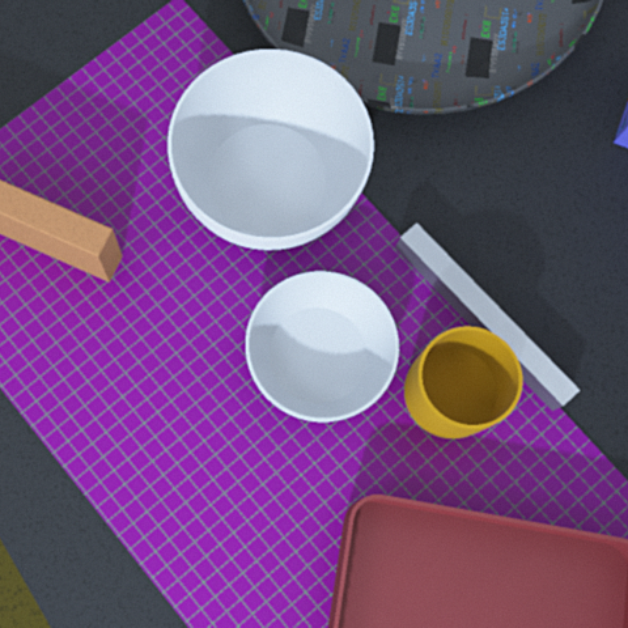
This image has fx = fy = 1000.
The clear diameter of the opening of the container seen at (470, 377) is 5 centimeters.
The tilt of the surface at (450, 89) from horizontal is 21 deg.
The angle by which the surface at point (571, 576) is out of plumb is 90 deg.
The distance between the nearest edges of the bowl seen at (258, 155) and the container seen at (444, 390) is 8 centimeters.
